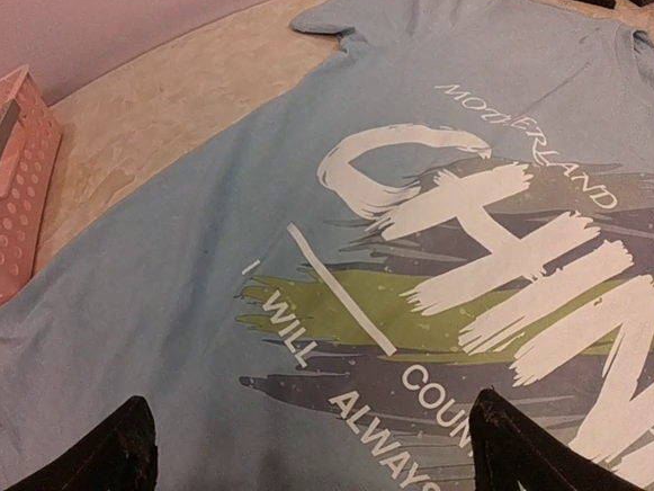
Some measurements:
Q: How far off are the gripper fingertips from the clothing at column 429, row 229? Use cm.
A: 13.8 centimetres
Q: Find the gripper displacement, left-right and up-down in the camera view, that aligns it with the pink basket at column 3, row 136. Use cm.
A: 22.3 centimetres to the left, 4.2 centimetres up
